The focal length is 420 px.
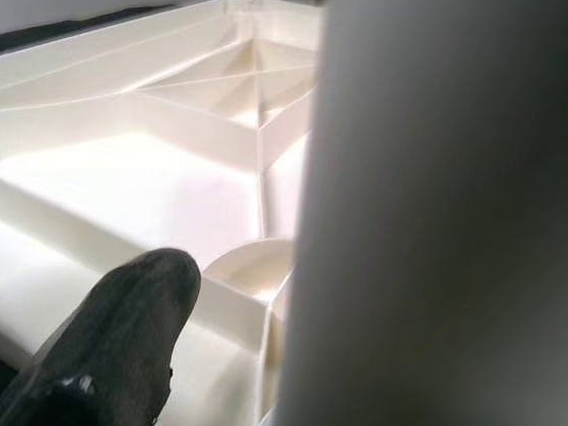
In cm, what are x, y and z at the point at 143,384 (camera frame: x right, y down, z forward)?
(-2.3, 2.8, 6.8)

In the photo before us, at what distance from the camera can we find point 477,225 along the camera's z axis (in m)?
0.08

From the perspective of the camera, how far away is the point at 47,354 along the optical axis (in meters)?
0.06

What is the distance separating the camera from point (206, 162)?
9.34 inches

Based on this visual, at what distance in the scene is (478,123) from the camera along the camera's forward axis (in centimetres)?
7.4

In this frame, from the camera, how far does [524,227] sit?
77 millimetres

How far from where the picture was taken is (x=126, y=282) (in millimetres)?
73

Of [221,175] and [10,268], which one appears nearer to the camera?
[10,268]

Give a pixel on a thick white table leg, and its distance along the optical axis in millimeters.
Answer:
(450, 229), 81 millimeters

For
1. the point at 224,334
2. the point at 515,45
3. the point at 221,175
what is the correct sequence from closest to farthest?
the point at 515,45, the point at 224,334, the point at 221,175

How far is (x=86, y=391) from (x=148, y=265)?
2.8cm

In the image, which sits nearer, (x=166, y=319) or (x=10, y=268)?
(x=166, y=319)

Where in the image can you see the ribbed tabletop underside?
(163, 137)

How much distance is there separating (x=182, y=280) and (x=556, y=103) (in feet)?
0.25

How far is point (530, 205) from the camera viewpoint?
7.6 cm

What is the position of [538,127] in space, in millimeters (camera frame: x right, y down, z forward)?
(44, -15, 71)

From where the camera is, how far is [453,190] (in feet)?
0.26

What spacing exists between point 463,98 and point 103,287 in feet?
0.24
